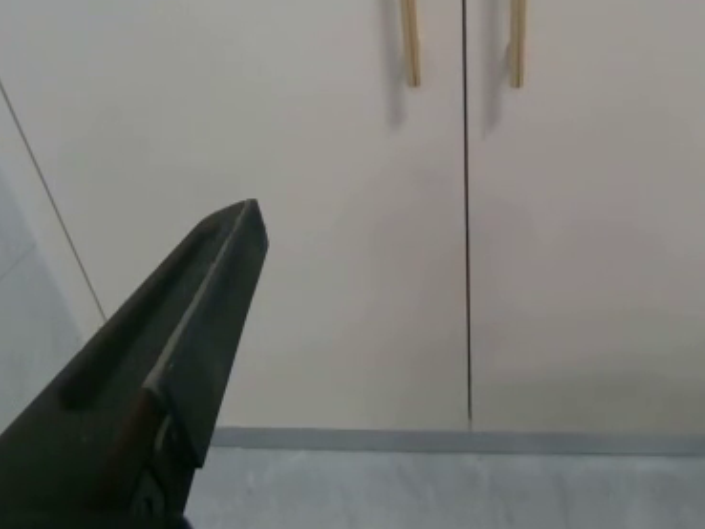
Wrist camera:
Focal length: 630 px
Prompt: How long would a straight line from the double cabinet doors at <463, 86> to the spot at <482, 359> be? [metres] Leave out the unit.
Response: 0.307

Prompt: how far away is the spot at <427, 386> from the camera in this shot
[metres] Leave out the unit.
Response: 0.703

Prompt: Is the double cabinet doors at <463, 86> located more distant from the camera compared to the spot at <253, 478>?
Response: no

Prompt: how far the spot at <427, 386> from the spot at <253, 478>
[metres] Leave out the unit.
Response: 0.282

